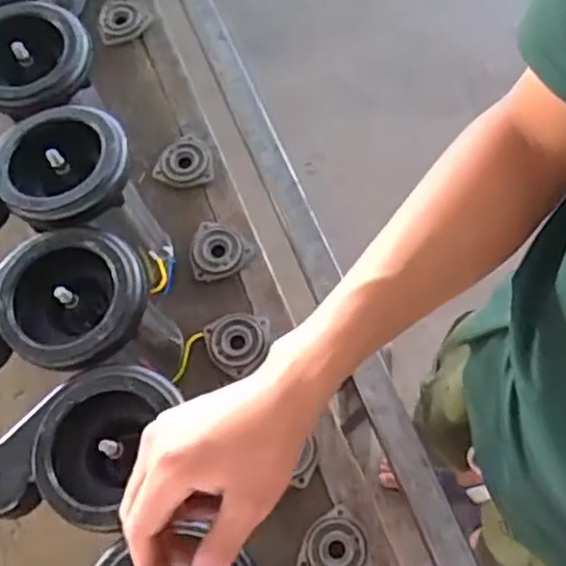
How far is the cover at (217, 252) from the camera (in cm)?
75.0
